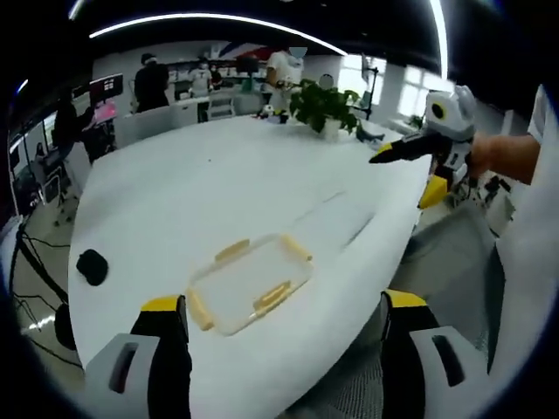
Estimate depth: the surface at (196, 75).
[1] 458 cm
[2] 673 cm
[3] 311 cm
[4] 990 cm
3
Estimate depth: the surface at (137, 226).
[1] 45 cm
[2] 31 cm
2
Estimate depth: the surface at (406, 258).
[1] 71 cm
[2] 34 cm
2
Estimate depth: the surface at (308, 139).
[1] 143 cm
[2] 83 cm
2
